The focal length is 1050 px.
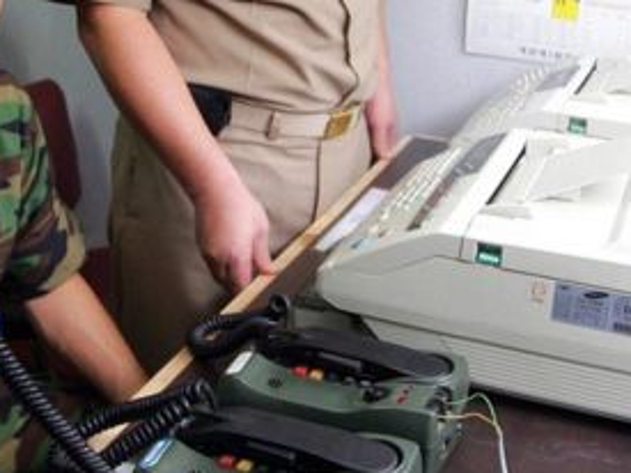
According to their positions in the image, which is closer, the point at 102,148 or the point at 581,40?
the point at 581,40

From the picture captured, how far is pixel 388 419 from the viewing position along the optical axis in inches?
38.3

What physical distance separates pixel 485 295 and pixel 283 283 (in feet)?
1.22

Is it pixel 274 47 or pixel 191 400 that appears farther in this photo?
pixel 274 47

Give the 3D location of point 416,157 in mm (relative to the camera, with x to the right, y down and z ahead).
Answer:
(185, -146, 1950)

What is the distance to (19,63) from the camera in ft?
7.65

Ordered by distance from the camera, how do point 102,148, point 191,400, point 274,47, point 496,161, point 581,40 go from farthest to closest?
point 102,148 → point 581,40 → point 274,47 → point 496,161 → point 191,400

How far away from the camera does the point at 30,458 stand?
4.18 ft

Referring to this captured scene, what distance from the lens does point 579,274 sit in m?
1.07

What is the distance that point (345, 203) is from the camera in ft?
5.56

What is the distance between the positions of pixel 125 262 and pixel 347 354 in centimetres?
77

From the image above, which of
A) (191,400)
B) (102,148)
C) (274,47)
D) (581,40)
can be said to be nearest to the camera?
(191,400)

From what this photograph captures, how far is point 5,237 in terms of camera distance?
4.19ft

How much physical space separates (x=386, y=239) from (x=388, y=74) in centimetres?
93

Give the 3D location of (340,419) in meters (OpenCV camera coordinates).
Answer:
(0.02, 0.17, 0.98)

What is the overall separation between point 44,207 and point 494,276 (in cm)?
59

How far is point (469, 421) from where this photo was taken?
114 cm

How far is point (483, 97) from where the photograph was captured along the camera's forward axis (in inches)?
80.9

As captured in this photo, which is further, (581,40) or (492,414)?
(581,40)

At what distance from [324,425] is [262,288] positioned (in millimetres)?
461

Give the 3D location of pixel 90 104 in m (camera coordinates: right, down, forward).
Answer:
(-0.50, -0.30, 2.33)

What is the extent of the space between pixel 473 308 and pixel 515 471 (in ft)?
0.56

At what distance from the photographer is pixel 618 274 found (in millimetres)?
1059
